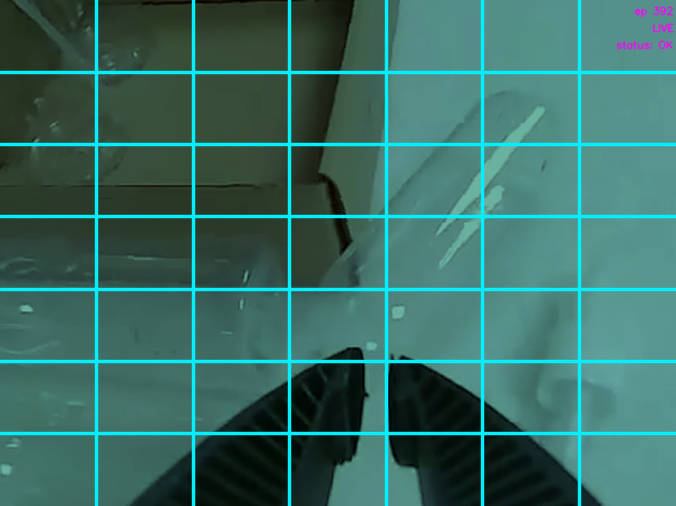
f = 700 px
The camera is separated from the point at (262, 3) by 367 mm.
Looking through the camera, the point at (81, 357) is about 252 mm away.
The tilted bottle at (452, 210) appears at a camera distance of 270 mm.
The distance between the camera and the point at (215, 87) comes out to 337 mm.
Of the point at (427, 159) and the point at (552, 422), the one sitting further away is the point at (427, 159).
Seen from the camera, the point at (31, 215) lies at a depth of 253 mm.
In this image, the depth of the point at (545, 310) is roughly 241 mm.
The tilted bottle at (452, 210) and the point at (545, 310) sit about 55 mm from each other.
